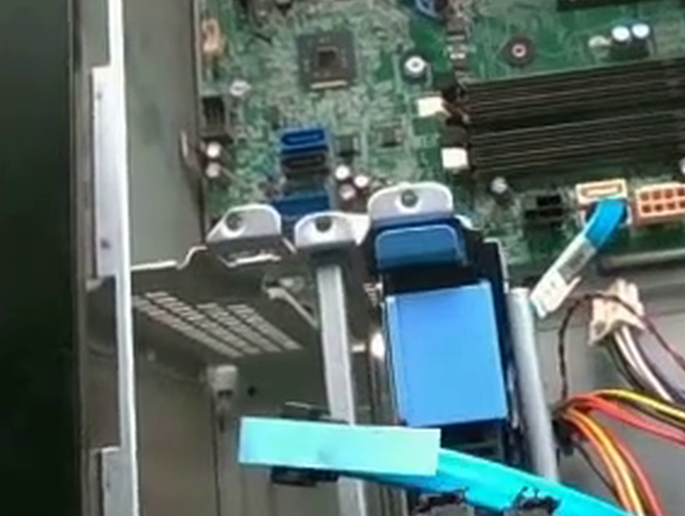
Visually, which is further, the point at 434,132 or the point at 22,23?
the point at 434,132

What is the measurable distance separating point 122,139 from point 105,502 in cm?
7.0

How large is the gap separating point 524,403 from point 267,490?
16.7 centimetres

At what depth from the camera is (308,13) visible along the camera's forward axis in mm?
362

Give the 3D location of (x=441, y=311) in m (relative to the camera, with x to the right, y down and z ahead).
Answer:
(0.020, 0.010, 0.190)

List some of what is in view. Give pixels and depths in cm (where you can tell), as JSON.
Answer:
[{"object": "flat light-blue data cable", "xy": [376, 449]}, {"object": "disk", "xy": [444, 350], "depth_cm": 18.9}]

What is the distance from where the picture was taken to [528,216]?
326 mm

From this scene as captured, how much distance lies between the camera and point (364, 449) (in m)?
0.17

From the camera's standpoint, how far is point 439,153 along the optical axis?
34.3 centimetres

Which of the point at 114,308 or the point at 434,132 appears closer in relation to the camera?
the point at 114,308

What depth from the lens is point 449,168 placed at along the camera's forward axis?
32.2cm

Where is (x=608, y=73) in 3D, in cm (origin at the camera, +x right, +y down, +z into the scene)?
(9.6, -6.7, 33.6)

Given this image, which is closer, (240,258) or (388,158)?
(240,258)

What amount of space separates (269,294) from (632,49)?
0.18 m

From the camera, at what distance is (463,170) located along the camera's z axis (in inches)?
13.32

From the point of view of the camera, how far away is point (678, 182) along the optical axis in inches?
12.88

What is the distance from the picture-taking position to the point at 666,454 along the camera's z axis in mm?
323
